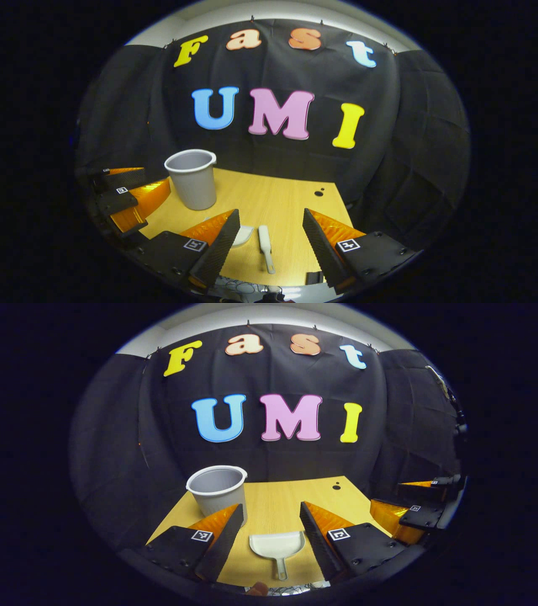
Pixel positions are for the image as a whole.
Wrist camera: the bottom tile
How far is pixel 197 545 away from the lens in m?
0.056

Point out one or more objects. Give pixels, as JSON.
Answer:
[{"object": "dustpan", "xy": [277, 545]}, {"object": "table", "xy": [269, 496]}]
